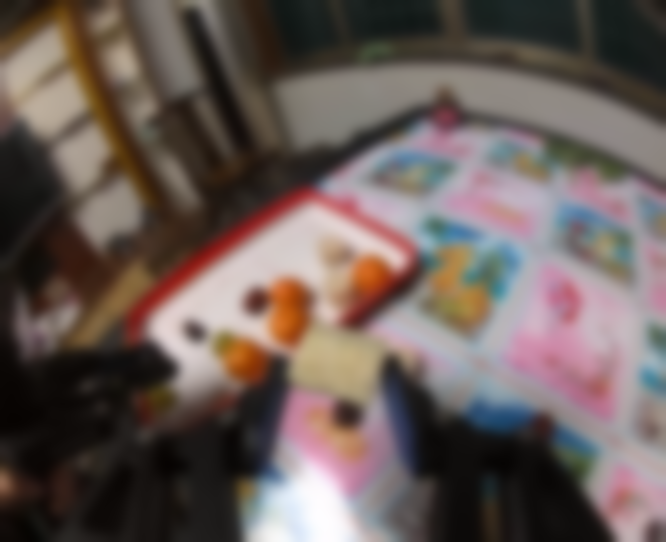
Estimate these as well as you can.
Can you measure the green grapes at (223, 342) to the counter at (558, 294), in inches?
It's about 12.5 inches.

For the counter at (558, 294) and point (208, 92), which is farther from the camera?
Point (208, 92) is the farther one.

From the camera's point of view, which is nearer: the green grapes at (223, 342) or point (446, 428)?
That's point (446, 428).

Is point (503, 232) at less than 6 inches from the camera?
no

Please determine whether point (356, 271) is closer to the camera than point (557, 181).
yes

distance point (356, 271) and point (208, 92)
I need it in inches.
It's about 70.1 inches.

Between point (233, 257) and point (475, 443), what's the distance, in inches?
Looks like 13.8 inches.

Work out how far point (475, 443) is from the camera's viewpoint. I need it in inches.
Roughly 2.3 inches.

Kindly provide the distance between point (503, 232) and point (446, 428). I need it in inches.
Best guess: 10.9 inches.

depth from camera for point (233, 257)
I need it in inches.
Point (233, 257) sits about 14.2 inches away.

